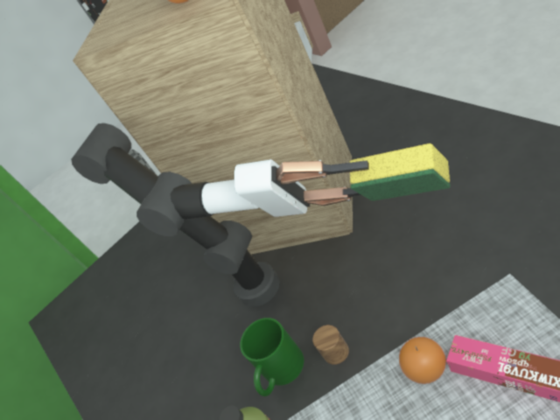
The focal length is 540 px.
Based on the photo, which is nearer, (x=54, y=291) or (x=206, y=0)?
(x=206, y=0)

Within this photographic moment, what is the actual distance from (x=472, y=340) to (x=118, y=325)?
729 millimetres

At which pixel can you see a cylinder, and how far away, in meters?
(331, 345), 0.863 meters

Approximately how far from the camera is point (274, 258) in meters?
1.11

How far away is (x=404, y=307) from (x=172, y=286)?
1.682 feet

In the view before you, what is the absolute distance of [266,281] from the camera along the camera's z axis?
1.03 meters

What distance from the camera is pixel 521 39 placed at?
2.25 metres

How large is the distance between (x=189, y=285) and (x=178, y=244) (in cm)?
13.9

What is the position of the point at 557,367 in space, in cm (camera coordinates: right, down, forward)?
(36.9, 21.0, 72.0)

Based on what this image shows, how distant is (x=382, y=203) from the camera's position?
108.8cm

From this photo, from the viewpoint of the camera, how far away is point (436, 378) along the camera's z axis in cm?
78.5

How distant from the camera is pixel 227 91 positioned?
83.9cm

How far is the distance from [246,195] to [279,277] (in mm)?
394

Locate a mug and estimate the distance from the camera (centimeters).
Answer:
[279,361], 86.5 centimeters

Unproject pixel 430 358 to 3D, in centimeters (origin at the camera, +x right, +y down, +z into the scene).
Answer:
(21.6, 21.2, 77.7)

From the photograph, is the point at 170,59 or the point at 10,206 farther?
the point at 10,206

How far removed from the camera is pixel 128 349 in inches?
43.51

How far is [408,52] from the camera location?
2505 millimetres

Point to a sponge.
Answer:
[402,173]

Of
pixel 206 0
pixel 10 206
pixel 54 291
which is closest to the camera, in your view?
pixel 206 0
